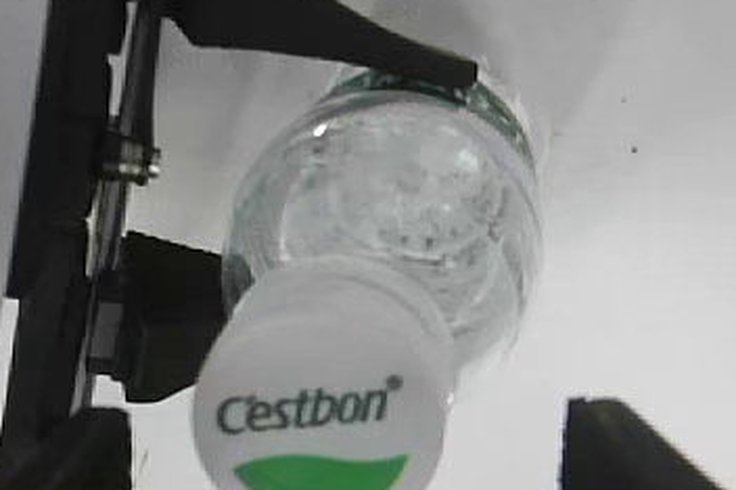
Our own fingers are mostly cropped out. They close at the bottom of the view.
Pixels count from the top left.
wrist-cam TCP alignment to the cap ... Left 0.3 cm and up 0.6 cm.
